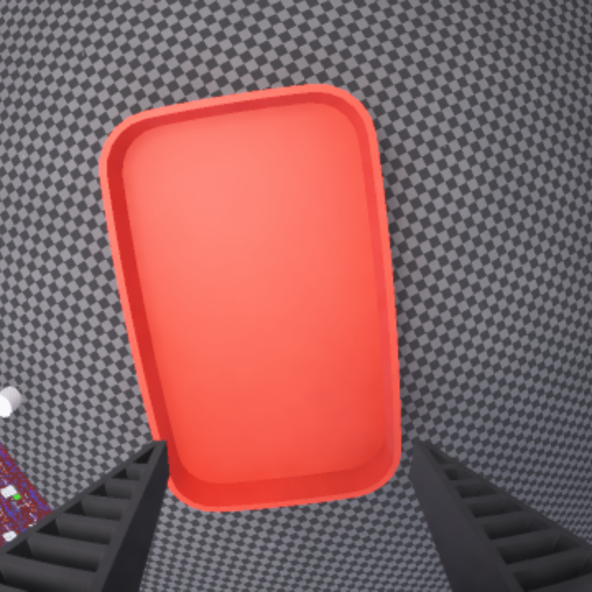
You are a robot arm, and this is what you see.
Is the cap on the left or right of the gripper as seen in the photo?
Options: right | left
left
how to center the jaws on the tray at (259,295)? left or right, up or down, how much
Use m.
left by 0.014 metres, up by 0.006 metres
Which way, up or down in its own camera frame, should the end effector shift to point directly at the point at (157,4)?
Options: down | up
up
I need to know whether the point at (81,298) is less than 0.16 metres from the hand's fingertips.
Options: No | Yes
No
Find: distance between gripper tips and the point at (433,438).
Options: 0.277 metres | 0.132 metres | 0.063 metres | 0.578 metres
0.277 metres
Side offset from my fingertips to the point at (157,4)?
Options: right by 0.094 metres | left by 0.094 metres
left by 0.094 metres
